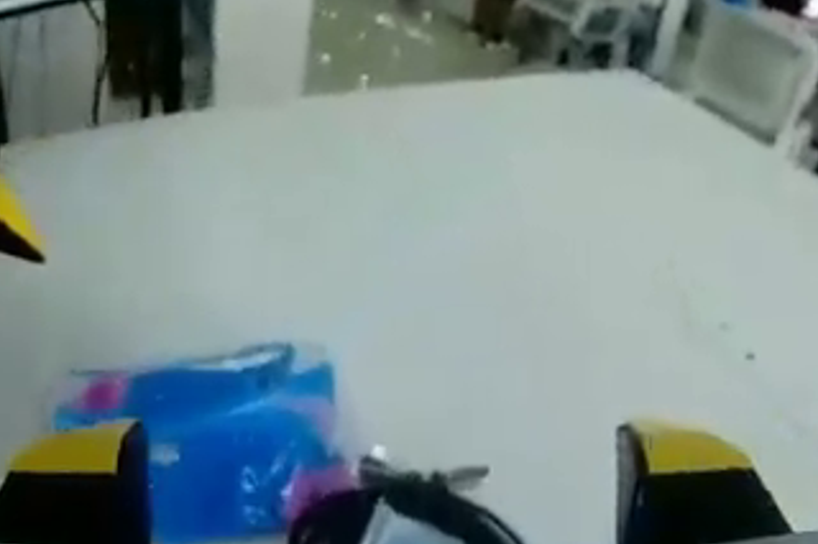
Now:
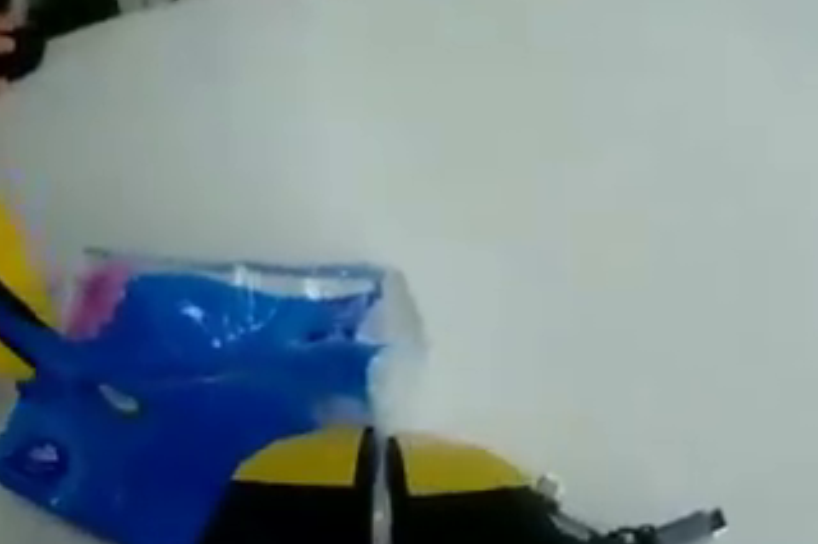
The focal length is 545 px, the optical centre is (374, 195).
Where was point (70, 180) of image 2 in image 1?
[38, 272]
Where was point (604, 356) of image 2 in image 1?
[407, 386]
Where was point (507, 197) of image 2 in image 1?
[345, 293]
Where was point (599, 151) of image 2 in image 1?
[410, 262]
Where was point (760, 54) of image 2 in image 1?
[553, 179]
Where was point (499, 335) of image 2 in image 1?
[341, 375]
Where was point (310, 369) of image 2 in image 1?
[236, 386]
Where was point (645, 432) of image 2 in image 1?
[435, 428]
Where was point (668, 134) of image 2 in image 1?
[462, 247]
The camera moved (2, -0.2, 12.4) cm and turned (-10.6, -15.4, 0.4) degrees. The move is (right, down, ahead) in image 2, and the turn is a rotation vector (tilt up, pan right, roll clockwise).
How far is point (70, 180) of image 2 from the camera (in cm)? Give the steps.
In image 1: (38, 272)
Lens distortion: too large to triangulate
Depth ≈ 24.9 cm
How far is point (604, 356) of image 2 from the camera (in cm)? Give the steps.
In image 1: (407, 386)
Lens distortion: too large to triangulate
Depth ≈ 16.9 cm
